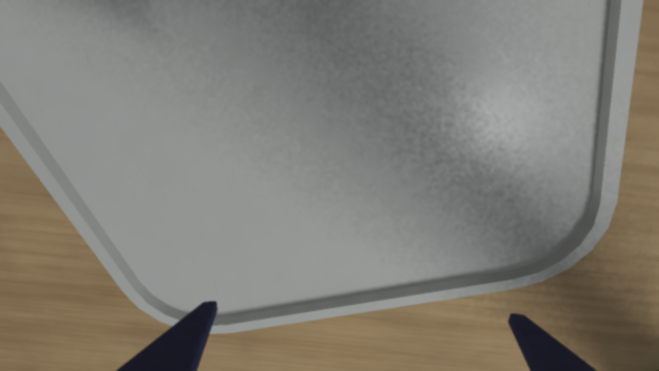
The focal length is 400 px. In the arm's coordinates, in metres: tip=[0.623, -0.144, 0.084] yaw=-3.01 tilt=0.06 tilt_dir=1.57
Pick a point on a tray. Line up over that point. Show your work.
Tray: at (322, 144)
Going straight down, the gripper lands at: (353, 136)
Offset right in the image ≈ -0.015 m
Offset up in the image ≈ -0.005 m
Image right, in the arm's axes = (cos(yaw), sin(yaw)) = (cos(-3.01), sin(-3.01)) = (-0.991, -0.131)
Image up, in the arm's axes = (-sin(yaw), cos(yaw)) = (0.131, -0.991)
Move = offset right * image right + offset up * image up = -0.015 * (-0.991, -0.131) + (-0.005) * (0.131, -0.991) = (0.014, 0.007) m
New position = tip + move = (0.623, -0.144) + (0.014, 0.007) = (0.637, -0.137) m
Length of the move = sqrt(0.014^2 + 0.007^2) = 0.016 m
Lined up before the move (within 0.02 m)? 0.016 < 0.02, so yes
